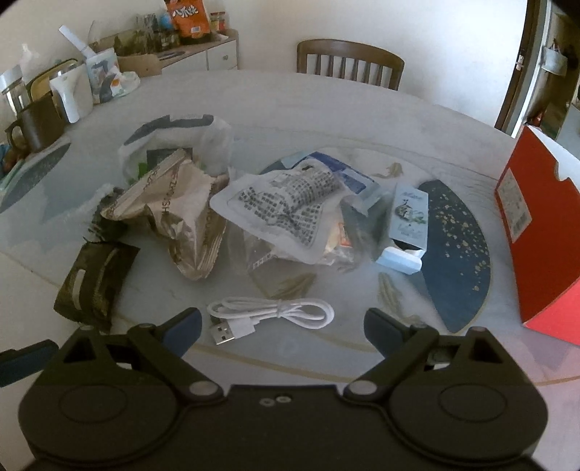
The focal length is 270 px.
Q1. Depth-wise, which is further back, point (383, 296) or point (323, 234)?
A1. Point (383, 296).

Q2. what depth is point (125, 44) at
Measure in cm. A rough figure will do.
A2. Approximately 62 cm.

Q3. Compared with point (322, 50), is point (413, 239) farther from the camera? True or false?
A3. False.

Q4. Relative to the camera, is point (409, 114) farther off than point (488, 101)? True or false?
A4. False.

